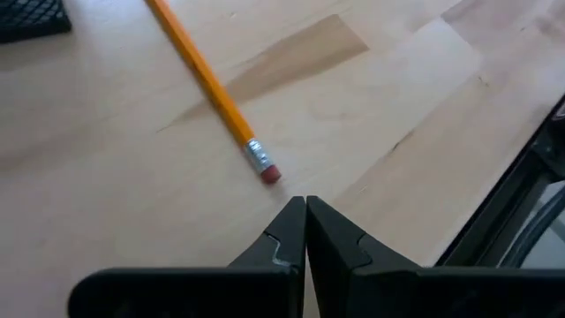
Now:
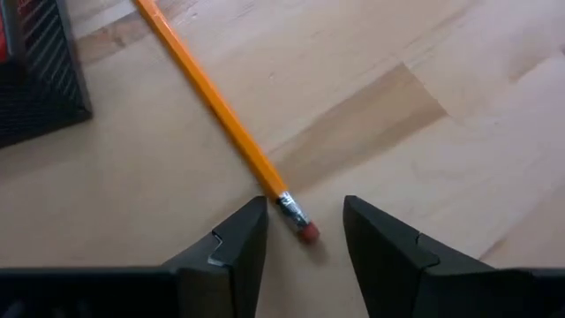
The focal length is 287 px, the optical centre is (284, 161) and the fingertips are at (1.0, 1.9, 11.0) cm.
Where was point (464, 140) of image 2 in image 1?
[382, 67]
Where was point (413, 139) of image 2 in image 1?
[345, 64]
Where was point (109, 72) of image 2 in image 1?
out of view
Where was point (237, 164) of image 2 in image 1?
[192, 83]
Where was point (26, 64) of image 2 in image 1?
out of view
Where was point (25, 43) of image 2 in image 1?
out of view
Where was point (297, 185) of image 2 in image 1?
[246, 95]
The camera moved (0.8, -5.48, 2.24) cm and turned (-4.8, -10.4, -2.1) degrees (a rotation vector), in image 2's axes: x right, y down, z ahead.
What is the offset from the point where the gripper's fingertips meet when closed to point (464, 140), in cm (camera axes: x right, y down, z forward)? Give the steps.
Match in image 1: (382, 67)
Lens distortion: small
With the camera's turn undone = (382, 67) rotated by (4.8, 10.4, 2.1) degrees = (454, 35)
Shift in y = 35 - 140 = -105 px
Pixels from centre = 35 - 161 = -126 px
Depth = (focal length × move down - pixels from centre × move ahead) / shift = (287 × (-5.48) - (-126) × 2.24) / (-105) = (-1572.76 - (-282.24)) / (-105) = -1290.52 / (-105) = 12.3 cm
Right of the camera = (x - centre x) × depth / focal length = (464 - 284) × 12.3 / 287 = 7.7 cm
Down from the camera = (y - centre y) × depth / focal length = (140 - 161) × 12.3 / 287 = -0.9 cm
Offset = (right, down, depth) - fingertips = (7.7, -0.9, 12.3) - (1.0, 1.9, 11.0) = (6.7, -2.8, 1.3) cm
Would the fingertips close on that exact spot? no
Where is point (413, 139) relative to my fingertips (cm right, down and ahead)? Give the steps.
Match in image 1: (345, 64)
Lens distortion: small
With the camera's turn undone = (345, 64) rotated by (4.8, 10.4, 2.1) degrees = (410, 33)
Shift in y = 33 - 139 = -106 px
Pixels from centre = 33 - 161 = -128 px
Depth = (focal length × move down - pixels from centre × move ahead) / shift = (287 × (-5.48) - (-128) × 2.24) / (-106) = (-1572.76 - (-286.72)) / (-106) = -1286.04 / (-106) = 12.1 cm
Right of the camera = (x - centre x) × depth / focal length = (413 - 284) × 12.1 / 287 = 5.4 cm
Down from the camera = (y - centre y) × depth / focal length = (139 - 161) × 12.1 / 287 = -0.9 cm
Offset = (right, down, depth) - fingertips = (5.4, -0.9, 12.1) - (1.0, 1.9, 11.0) = (4.4, -2.8, 1.1) cm
Would the fingertips close on that exact spot? no
